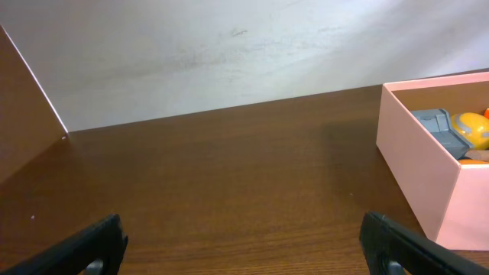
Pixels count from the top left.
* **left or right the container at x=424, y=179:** right
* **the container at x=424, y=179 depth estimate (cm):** 25.4
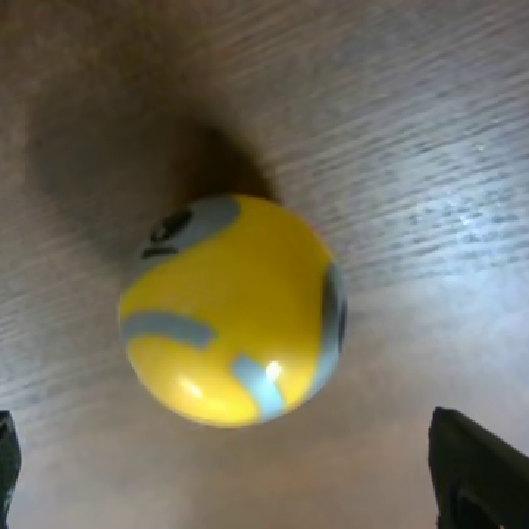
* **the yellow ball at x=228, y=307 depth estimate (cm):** 9.9
